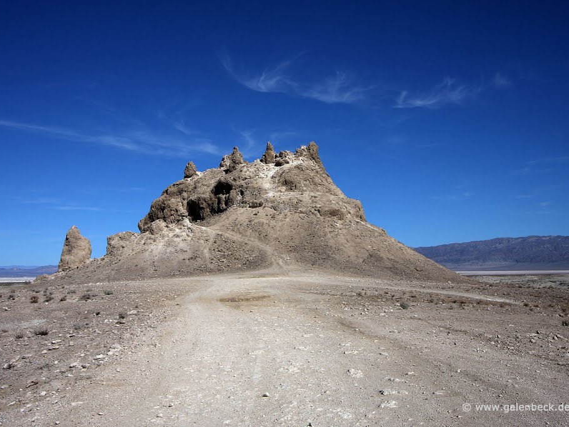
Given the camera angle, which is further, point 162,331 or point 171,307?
point 171,307

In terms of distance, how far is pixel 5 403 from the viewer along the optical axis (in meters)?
6.98

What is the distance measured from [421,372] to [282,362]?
9.95ft

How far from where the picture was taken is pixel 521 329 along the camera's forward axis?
1276 cm

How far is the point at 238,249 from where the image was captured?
44685mm

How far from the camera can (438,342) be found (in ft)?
36.5

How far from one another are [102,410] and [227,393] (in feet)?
6.96

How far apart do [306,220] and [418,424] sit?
1724 inches

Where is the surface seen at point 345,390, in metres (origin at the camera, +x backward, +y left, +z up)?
(-7.45, -1.12, -3.28)

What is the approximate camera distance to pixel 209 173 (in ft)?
234

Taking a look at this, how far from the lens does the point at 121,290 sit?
82.7 ft

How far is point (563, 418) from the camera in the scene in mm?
6249

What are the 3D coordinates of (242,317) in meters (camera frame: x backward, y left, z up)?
(-15.71, 1.68, -4.09)

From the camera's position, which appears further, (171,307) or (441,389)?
(171,307)

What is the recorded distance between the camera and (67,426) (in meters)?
5.99

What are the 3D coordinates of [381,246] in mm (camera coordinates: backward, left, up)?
(-45703, -10997, -3688)

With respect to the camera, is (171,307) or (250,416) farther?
(171,307)

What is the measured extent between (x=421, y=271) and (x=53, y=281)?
1429 inches

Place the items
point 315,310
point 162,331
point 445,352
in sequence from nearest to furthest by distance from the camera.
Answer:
point 445,352 < point 162,331 < point 315,310

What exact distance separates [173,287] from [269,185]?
32375 mm

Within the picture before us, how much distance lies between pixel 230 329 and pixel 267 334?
1.53 metres

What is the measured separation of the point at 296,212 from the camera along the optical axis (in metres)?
51.6

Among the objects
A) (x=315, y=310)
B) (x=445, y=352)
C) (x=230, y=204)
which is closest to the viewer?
(x=445, y=352)
